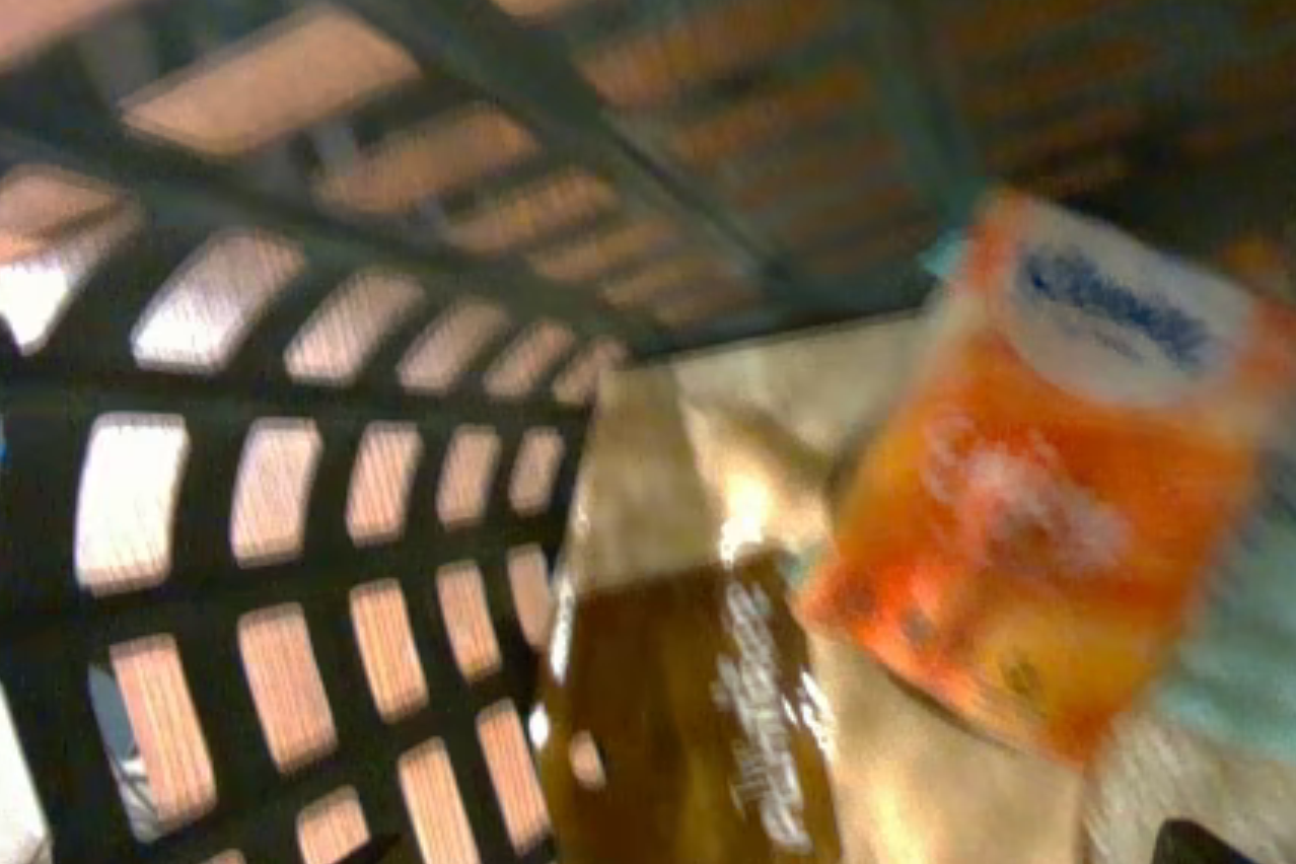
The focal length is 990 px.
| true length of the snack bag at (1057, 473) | 72 millimetres |
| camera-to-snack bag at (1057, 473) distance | 142 millimetres |
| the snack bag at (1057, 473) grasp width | 50 millimetres |
